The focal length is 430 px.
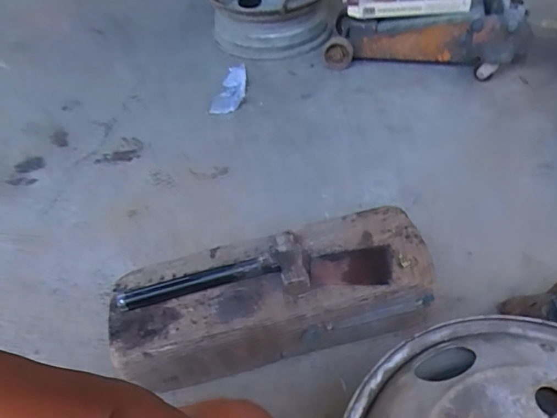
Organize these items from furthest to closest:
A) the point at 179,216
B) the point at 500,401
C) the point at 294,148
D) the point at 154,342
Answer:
the point at 294,148
the point at 179,216
the point at 154,342
the point at 500,401

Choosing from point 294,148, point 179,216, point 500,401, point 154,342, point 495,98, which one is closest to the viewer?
point 500,401

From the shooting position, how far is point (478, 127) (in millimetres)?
1144

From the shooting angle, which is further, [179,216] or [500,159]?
[500,159]

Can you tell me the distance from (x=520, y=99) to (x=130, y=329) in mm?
1126

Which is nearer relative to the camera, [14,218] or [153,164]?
[14,218]

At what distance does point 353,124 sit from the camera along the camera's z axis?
3.540 feet

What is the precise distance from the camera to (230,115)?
1.309 meters

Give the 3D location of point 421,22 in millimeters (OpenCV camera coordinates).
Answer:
(419, -548, 1270)

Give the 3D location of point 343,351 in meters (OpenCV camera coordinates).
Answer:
(0.109, 0.238, 0.725)

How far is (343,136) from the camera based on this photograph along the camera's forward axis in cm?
105.8

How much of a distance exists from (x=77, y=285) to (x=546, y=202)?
1006 mm

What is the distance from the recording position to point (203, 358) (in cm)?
64.6

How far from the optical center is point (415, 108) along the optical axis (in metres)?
1.191

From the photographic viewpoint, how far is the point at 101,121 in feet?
3.868

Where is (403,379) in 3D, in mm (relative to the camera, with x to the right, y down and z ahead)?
(146, 198, 505)

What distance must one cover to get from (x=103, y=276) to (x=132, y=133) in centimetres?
44.3

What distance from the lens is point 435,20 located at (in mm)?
1257

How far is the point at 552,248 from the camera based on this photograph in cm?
88.0

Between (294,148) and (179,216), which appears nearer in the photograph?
(179,216)

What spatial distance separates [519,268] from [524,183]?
259 millimetres

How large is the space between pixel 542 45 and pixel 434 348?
1185 mm

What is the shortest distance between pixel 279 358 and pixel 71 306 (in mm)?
407
